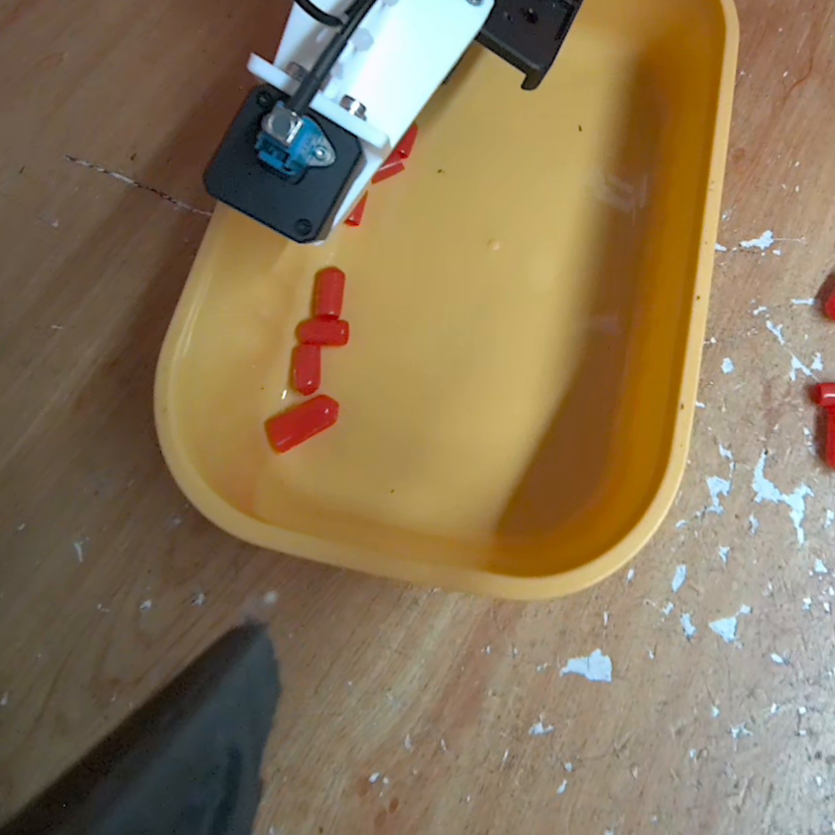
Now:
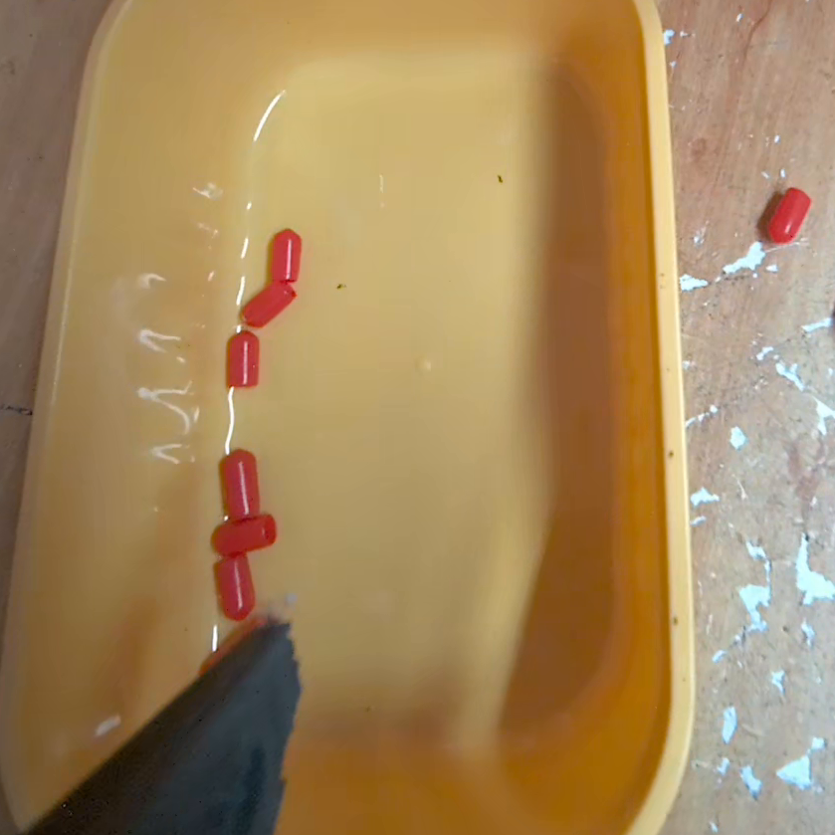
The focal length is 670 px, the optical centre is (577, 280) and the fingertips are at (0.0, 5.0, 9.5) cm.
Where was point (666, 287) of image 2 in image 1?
[707, 234]
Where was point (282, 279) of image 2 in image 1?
[396, 153]
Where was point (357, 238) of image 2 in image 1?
[461, 140]
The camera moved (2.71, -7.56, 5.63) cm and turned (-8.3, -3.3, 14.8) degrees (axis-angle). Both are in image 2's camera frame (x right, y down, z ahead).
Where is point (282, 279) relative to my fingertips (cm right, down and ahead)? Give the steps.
In image 1: (396, 153)
Lens distortion: small
Corrected for the turn = (396, 153) rotated by (8.3, 3.3, -14.8) degrees = (392, 100)
Parallax in y = 100 − 279 = -179 px
Pixels from centre = 100 − 280 = -180 px
Depth = (focal length × move down − pixels from centre × move ahead) / parallax = (670 × (-7.56) − (-180) × 5.63) / (-179) = (-5065.2 − (-1013.4)) / (-179) = -4051.8 / (-179) = 22.6 cm
Right of the camera = (x − centre x) × depth / focal length = (282 − 577) × 22.6 / 670 = -10.0 cm
Down from the camera = (y − centre y) × depth / focal length = (279 − 280) × 22.6 / 670 = 0.0 cm
Offset = (right, down, depth) − fingertips = (-10.0, 0.0, 22.6) − (0.0, 5.0, 9.5) = (-10.0, -5.0, 13.1) cm
Is that point where the fingertips would close? no
